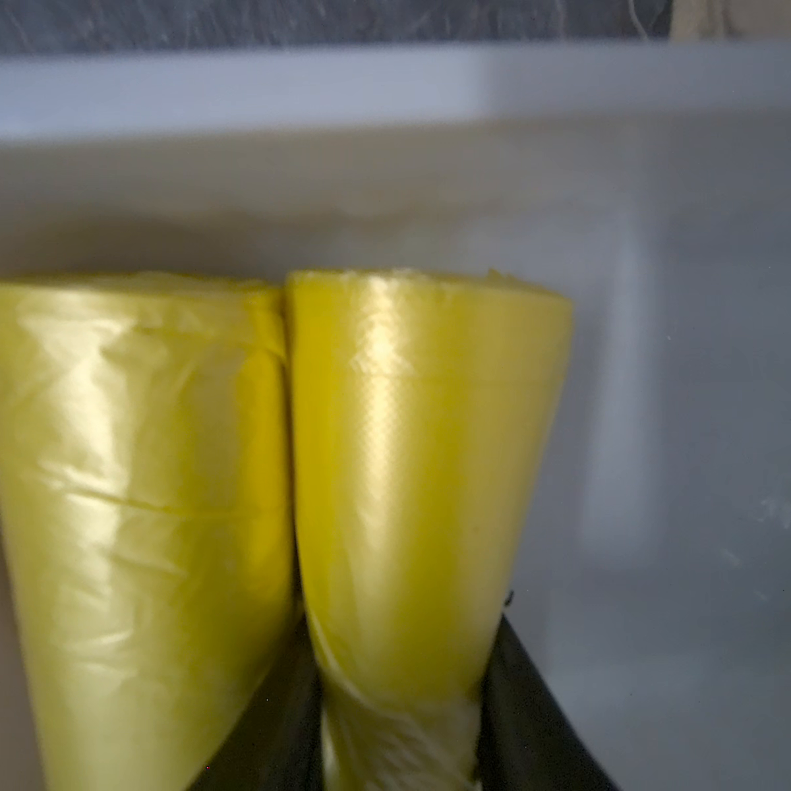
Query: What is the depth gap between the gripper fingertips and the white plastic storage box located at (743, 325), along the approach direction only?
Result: roughly 47 mm
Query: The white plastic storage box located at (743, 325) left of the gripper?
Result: no
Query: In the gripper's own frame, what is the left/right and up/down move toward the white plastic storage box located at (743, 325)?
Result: right by 88 mm; up by 50 mm
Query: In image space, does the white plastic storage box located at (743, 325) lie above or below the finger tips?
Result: above
